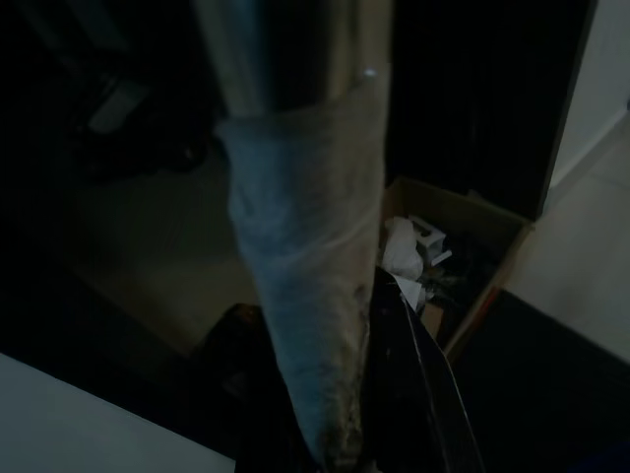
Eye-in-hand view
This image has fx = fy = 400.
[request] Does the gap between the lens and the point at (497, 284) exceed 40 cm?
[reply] Yes.
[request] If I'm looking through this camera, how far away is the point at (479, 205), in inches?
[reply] Its depth is about 29.6 in.
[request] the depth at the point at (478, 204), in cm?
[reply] I'd estimate 75.2 cm.
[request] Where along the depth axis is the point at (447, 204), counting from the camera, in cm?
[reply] I'd estimate 79.3 cm.
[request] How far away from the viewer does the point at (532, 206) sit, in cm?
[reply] Maybe 83.8 cm.
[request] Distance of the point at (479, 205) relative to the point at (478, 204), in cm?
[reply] Around 0.3 cm, point to point.
